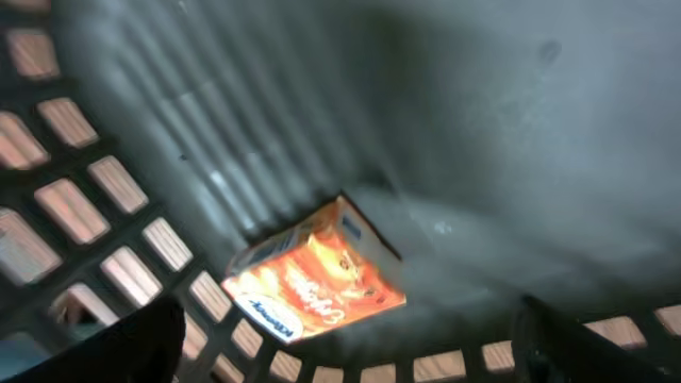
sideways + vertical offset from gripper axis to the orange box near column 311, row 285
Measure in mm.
Move 13 millimetres left and 34 millimetres down.
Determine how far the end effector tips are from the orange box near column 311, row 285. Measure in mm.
Around 62 millimetres to the orange box.
